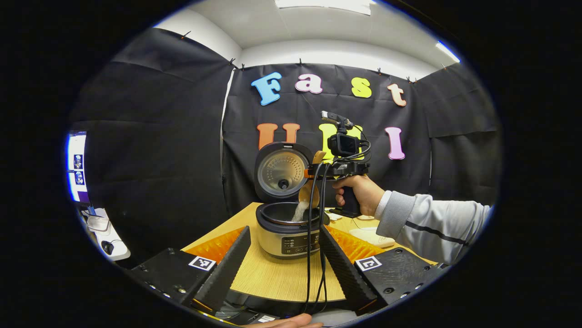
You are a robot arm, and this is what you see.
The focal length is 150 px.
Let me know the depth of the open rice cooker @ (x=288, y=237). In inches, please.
Approximately 12.7 inches.

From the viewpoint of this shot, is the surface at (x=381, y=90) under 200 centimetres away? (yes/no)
yes

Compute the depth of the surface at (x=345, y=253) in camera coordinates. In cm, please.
I'd say 8.4 centimetres.

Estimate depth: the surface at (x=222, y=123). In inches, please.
About 40.2 inches from the camera.

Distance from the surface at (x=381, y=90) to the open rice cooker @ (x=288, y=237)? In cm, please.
Approximately 132.9 centimetres.

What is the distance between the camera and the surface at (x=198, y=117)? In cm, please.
78.4 centimetres or so.

